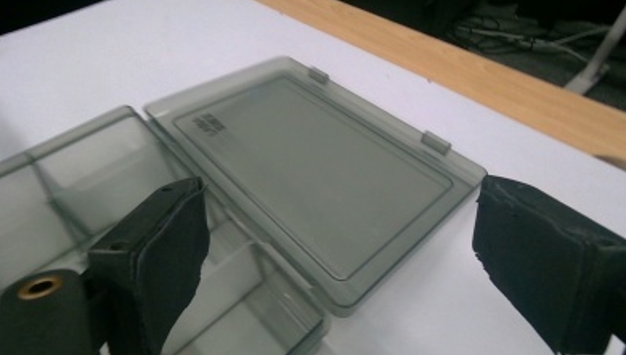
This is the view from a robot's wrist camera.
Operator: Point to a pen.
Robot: not found
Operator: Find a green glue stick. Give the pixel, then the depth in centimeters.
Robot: not in this picture
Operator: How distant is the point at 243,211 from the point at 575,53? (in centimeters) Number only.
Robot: 177
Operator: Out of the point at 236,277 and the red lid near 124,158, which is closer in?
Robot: not in frame
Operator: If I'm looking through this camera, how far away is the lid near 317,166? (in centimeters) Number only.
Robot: 24
